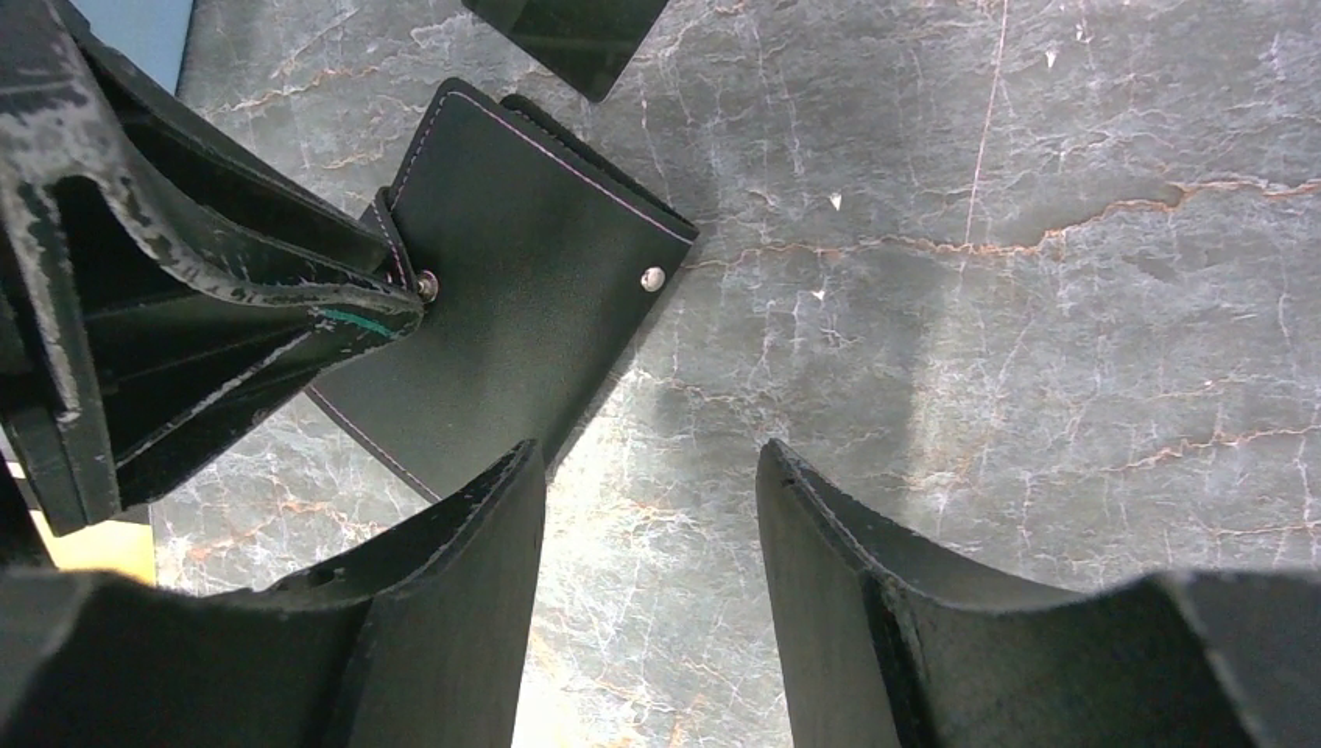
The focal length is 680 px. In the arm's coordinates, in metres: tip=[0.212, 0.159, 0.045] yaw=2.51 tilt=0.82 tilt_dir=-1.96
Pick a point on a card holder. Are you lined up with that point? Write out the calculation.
Card holder: pixel (552, 248)
Going straight down, the gripper lands at: (688, 421)
Error right in the picture ≈ -0.033 m
Error up in the picture ≈ 0.047 m
Picture right, in the arm's axes = (cos(yaw), sin(yaw)) = (cos(2.51), sin(2.51)) = (-0.807, 0.590)
Picture up, in the arm's axes = (-sin(yaw), cos(yaw)) = (-0.590, -0.807)
Move = error right * picture right + error up * picture up = -0.033 * (-0.807, 0.590) + 0.047 * (-0.590, -0.807) = (-0.001, -0.057) m
Goal = tip + move = (0.212, 0.159) + (-0.001, -0.057) = (0.211, 0.102) m
Distance to move = sqrt((-0.001)^2 + (-0.057)^2) = 0.057 m
Lined up (within 0.02 m)? 0.057 >= 0.02, so no
